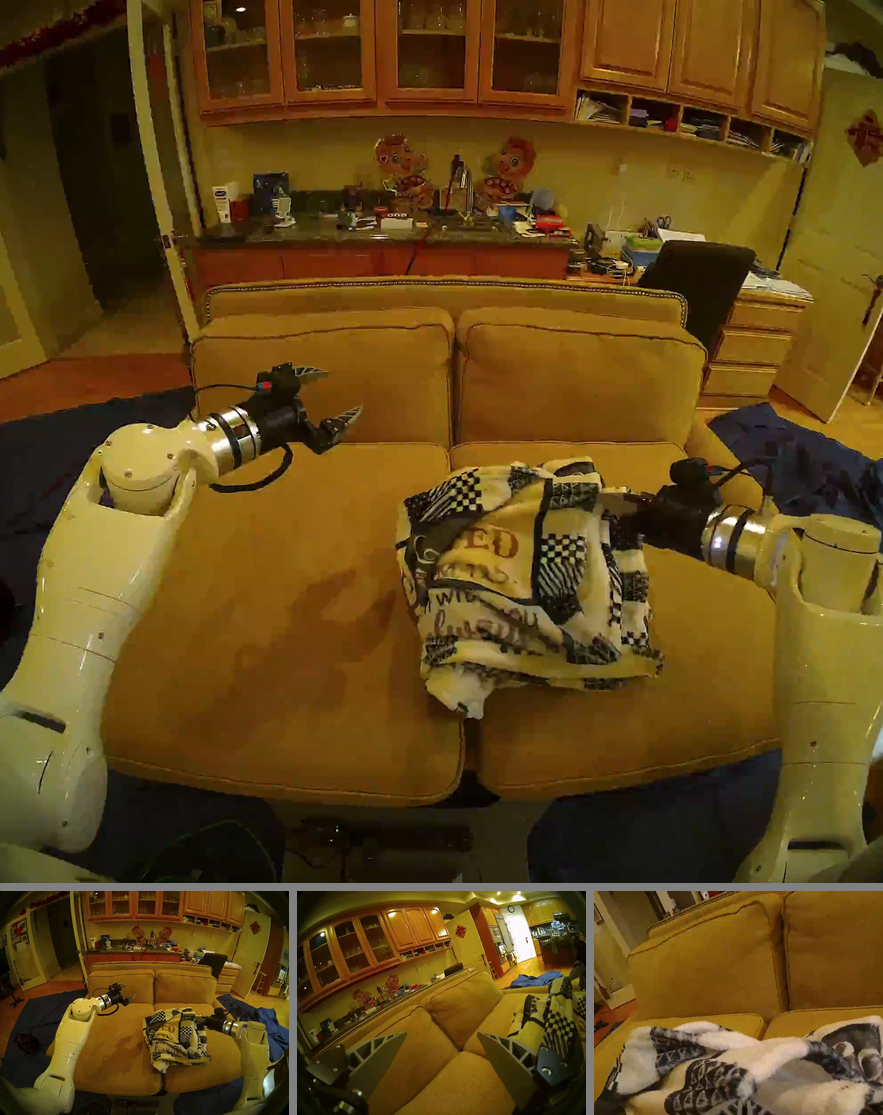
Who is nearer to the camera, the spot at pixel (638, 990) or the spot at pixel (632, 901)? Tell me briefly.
The spot at pixel (638, 990) is closer.
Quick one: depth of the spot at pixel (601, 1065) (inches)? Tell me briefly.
24.5 inches, roughly.
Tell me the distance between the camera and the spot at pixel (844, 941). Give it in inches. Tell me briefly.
I'd say 19.1 inches.
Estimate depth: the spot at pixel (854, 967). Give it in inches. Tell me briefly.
Close to 18.7 inches.
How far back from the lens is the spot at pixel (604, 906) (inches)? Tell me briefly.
Its depth is about 123.2 inches.
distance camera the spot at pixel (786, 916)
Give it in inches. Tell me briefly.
The camera is 23.0 inches from the spot at pixel (786, 916).
